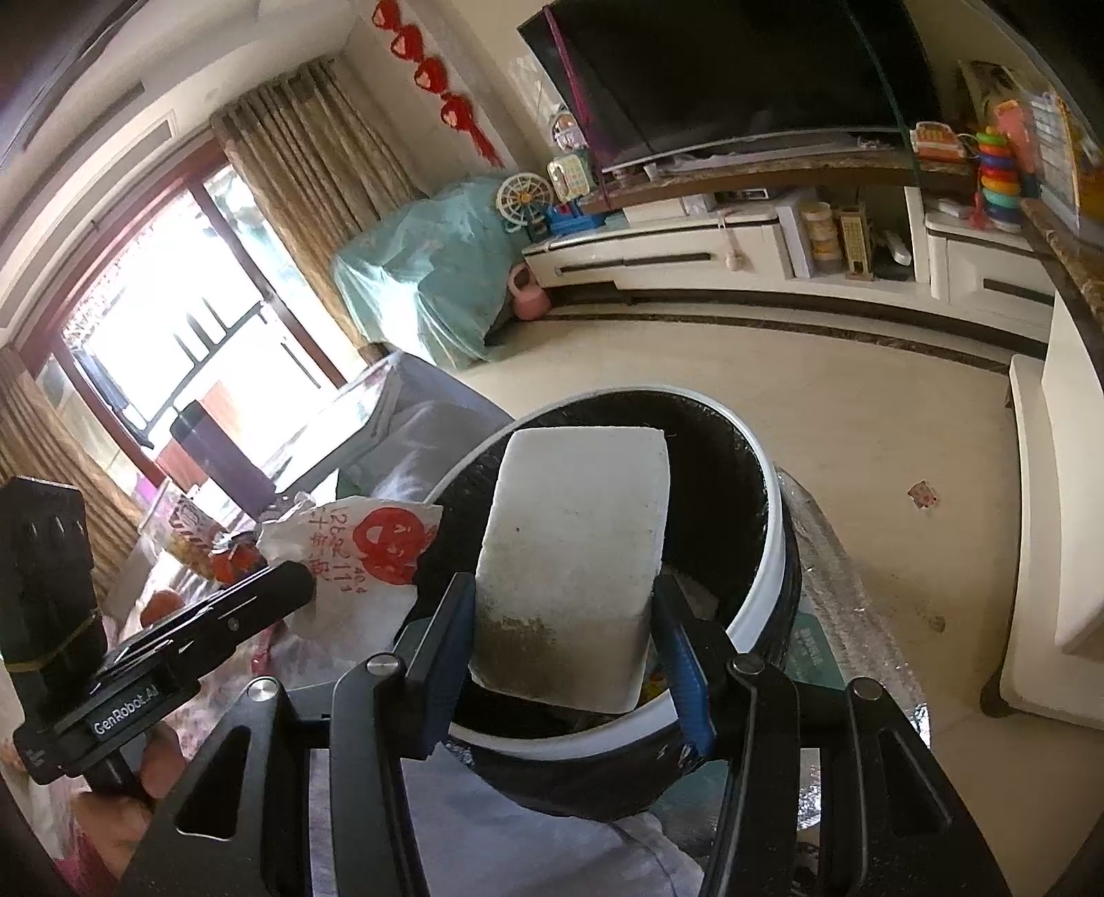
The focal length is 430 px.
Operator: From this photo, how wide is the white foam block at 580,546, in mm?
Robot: Approx. 45mm
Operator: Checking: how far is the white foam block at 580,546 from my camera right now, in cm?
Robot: Approx. 10.4cm
